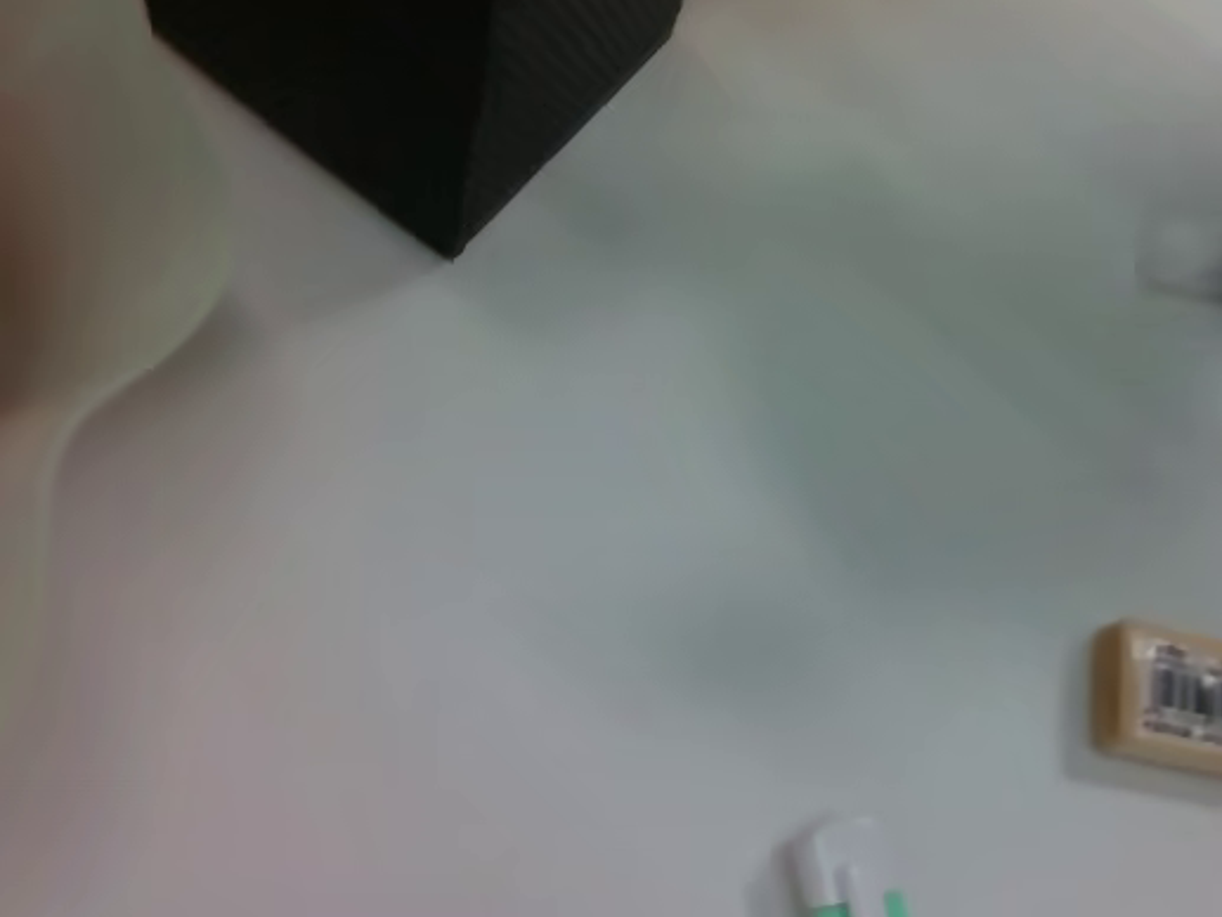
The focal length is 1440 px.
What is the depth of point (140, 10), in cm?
26.0
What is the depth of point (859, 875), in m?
0.23
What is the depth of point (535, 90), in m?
0.23
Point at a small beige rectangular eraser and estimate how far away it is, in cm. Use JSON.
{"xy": [1185, 700], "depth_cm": 25.0}
